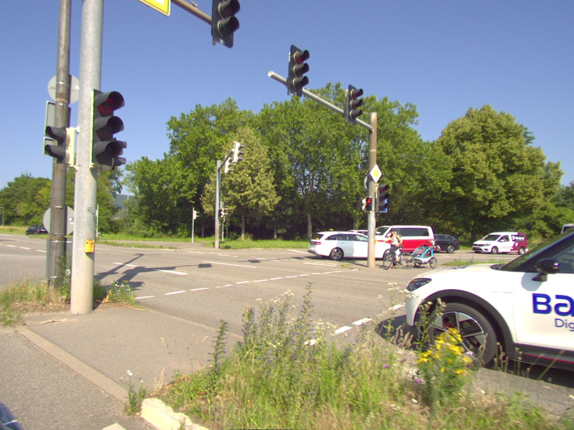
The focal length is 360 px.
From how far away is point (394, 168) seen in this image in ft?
130

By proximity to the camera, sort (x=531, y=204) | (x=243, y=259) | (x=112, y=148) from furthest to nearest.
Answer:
(x=531, y=204), (x=243, y=259), (x=112, y=148)

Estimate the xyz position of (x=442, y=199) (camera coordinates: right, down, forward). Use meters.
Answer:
(17.13, -1.68, 40.83)

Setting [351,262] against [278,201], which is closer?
[351,262]

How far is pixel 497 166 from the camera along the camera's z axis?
37287mm

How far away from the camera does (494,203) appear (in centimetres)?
3798

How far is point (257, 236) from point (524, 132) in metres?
35.0

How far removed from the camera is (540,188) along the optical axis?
117ft

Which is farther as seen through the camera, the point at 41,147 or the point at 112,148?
the point at 41,147

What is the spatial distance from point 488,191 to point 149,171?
37.2m

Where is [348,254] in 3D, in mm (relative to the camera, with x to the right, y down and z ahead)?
(3145, 1978, 18685)

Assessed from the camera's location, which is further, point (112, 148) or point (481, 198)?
point (481, 198)

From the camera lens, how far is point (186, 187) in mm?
41442

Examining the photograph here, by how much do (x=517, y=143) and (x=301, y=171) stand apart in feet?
72.5

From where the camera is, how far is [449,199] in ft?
129

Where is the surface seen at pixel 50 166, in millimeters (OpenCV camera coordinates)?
(-4310, -870, 6272)

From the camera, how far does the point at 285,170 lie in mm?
38501

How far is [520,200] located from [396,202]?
621 inches

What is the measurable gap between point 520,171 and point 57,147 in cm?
4214

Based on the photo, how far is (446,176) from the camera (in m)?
37.5

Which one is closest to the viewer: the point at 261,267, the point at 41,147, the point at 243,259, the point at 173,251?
the point at 41,147

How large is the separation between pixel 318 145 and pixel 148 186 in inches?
840

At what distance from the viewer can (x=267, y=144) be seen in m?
37.1
